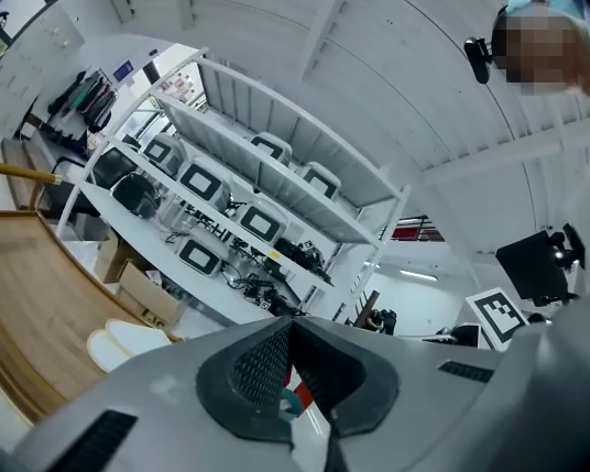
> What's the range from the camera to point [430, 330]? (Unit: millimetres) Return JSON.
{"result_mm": 2978}
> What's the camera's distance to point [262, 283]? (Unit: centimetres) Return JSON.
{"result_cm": 126.9}
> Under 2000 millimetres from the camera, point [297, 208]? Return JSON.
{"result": true}
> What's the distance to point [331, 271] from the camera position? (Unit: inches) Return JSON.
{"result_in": 61.4}
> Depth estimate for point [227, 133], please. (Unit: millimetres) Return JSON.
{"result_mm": 825}
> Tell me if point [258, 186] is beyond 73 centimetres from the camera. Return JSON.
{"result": true}
